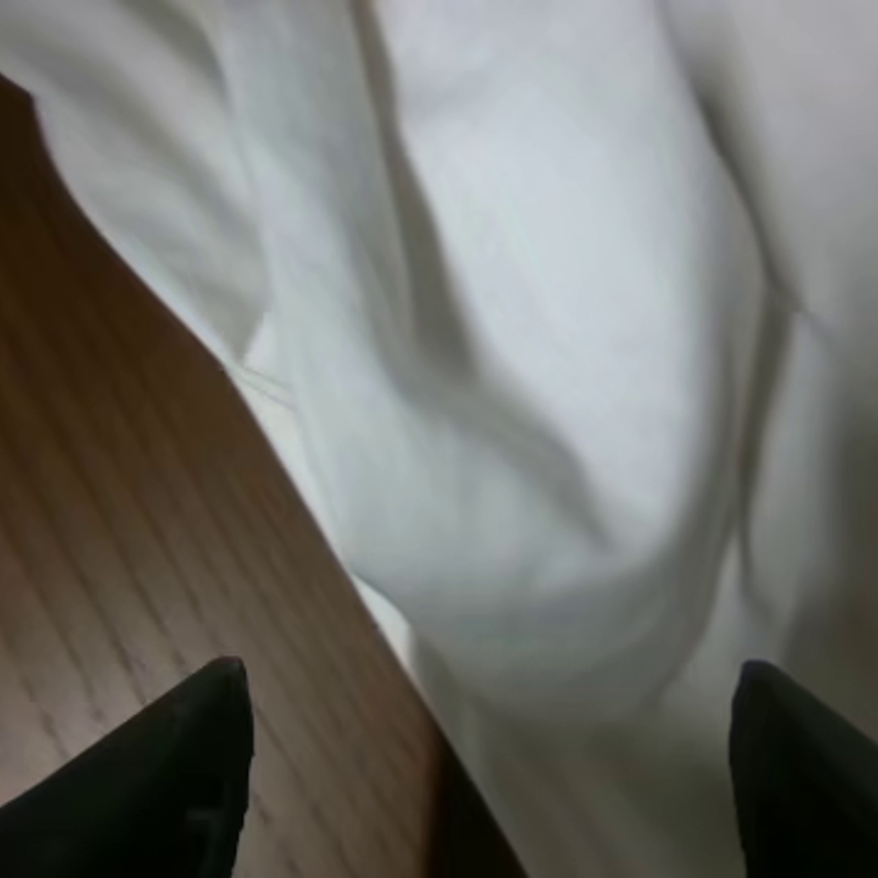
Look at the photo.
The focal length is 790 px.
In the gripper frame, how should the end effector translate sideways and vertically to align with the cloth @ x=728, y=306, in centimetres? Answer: 3.1 cm right; 4.4 cm up.
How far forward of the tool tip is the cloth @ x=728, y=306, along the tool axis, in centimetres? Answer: 2.8 cm.
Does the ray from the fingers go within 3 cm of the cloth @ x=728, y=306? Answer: No.
